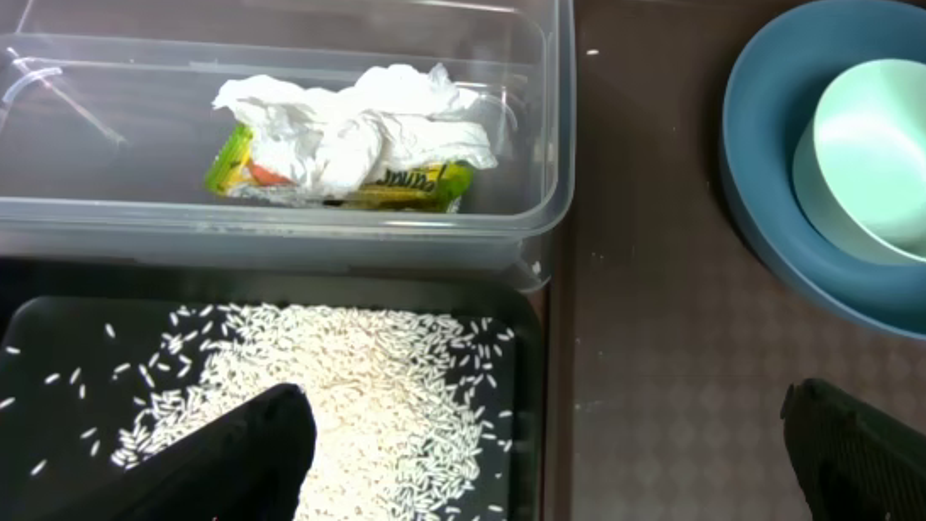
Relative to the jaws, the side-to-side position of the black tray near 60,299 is 23.9 cm left.
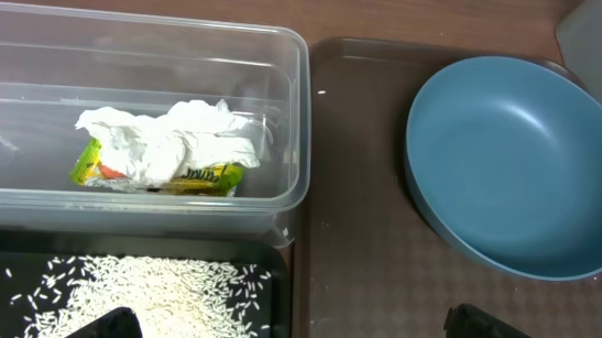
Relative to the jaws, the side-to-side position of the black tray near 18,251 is 20.9 cm left.
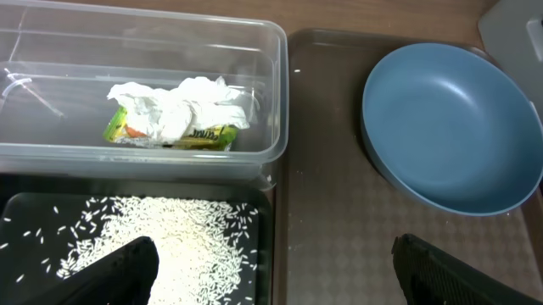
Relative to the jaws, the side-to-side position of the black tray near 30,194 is 23.9 cm left.
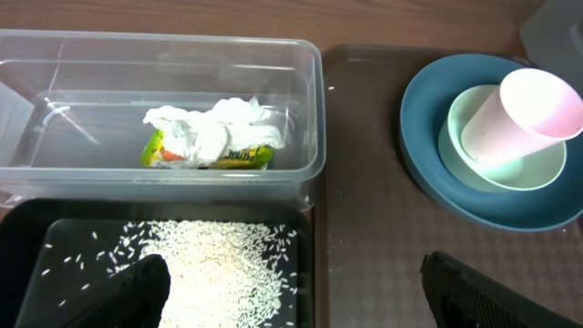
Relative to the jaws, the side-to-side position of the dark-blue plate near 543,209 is 24.9 cm right.
